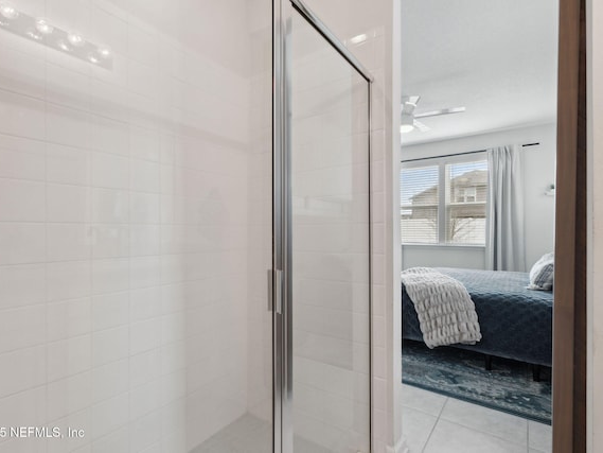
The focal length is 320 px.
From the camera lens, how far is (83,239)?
3.45 ft

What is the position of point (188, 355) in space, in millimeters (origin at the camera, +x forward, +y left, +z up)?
(1287, 454, -518)

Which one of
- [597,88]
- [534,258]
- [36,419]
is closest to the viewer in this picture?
[36,419]

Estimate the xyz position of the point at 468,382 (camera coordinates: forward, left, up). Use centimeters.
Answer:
(239, -126, -117)

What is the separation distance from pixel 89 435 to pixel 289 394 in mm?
663

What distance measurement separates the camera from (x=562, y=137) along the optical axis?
1304mm

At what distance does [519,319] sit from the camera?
7.86 feet

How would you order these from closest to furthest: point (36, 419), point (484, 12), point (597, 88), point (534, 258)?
point (36, 419)
point (597, 88)
point (484, 12)
point (534, 258)

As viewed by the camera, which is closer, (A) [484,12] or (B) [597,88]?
(B) [597,88]

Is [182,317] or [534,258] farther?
[534,258]

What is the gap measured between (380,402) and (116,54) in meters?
1.85

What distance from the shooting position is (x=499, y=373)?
2.51 metres

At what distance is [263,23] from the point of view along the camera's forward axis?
3.66 ft

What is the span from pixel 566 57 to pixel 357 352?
5.06 ft

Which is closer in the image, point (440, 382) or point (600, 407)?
point (600, 407)

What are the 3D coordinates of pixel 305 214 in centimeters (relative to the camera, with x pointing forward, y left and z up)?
(122, -2, 4)

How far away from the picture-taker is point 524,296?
2462 mm

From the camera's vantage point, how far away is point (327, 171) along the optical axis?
1.36 meters

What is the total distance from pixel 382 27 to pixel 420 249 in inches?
183

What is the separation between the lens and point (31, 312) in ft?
3.13

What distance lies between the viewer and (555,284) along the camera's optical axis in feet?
4.32

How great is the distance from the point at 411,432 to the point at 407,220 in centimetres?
432

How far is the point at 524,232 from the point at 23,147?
556 cm
